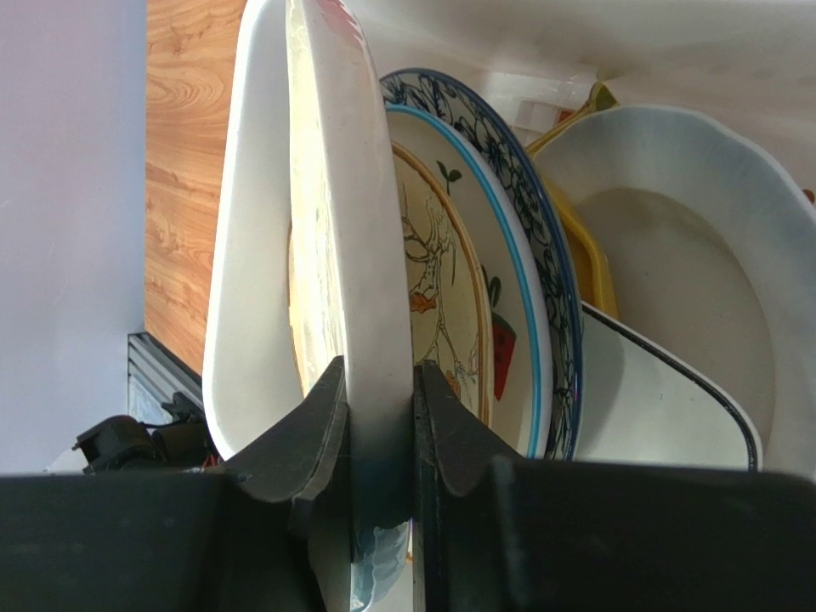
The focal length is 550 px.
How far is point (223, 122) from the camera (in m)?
0.642
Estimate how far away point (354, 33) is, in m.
0.126
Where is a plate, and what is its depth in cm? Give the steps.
Position in the image: (421, 133)
Edges: (435, 118), (544, 442)
Span in the image = sqrt((544 - 435)**2 + (442 - 118)**2) = 342 px
Actual span ~ 12.5 cm
Depth = focal length * actual span / span in the image = 550 * 12.5 / 342 = 20.1 cm
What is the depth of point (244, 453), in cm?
8.4
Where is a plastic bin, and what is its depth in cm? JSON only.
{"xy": [810, 70], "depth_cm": 24.3}
